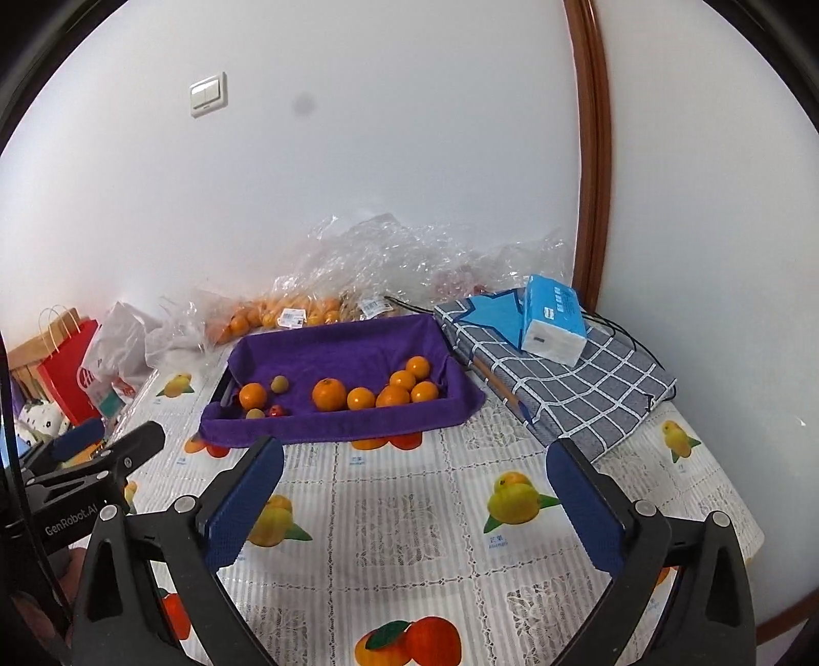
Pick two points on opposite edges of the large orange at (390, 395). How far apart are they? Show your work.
True span ≈ 3.7 cm
Endpoints: (378, 396), (409, 394)
Span in the image = sqrt((409 - 378)^2 + (396 - 394)^2) = 31 px
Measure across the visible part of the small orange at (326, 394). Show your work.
True span ≈ 4.4 cm
Endpoints: (311, 394), (346, 394)
Span in the image = 346 - 311 = 35 px
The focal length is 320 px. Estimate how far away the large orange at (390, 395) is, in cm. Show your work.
Distance = focal length * true span / span in the image = 320 * 3.7 / 31 = 38.2 cm
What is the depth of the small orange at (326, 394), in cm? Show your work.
Distance = focal length * true span / span in the image = 320 * 4.4 / 35 = 40.2 cm
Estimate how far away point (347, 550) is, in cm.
23.9
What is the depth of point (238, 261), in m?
0.60
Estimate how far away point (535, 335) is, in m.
0.41
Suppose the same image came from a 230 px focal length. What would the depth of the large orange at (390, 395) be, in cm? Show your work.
Distance = focal length * true span / span in the image = 230 * 3.7 / 31 = 27.5 cm
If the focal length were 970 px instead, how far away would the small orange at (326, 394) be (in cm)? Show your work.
Distance = focal length * true span / span in the image = 970 * 4.4 / 35 = 121.9 cm
